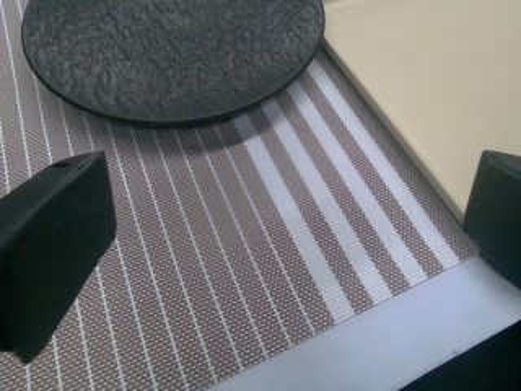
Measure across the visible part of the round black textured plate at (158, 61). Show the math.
Real size ≈ 17.6 cm
Edges: (30, 62), (308, 62)
Apparent size = 308 - 30 = 278 px
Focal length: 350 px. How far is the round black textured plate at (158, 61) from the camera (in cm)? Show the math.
Distance = focal length * real size / apparent size = 350 * 17.6 / 278 = 22.2 cm
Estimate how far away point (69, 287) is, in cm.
7.2
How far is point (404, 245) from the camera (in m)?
0.197
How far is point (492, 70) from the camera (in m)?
0.263
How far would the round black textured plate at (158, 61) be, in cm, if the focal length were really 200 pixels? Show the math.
Distance = focal length * real size / apparent size = 200 * 17.6 / 278 = 12.7 cm
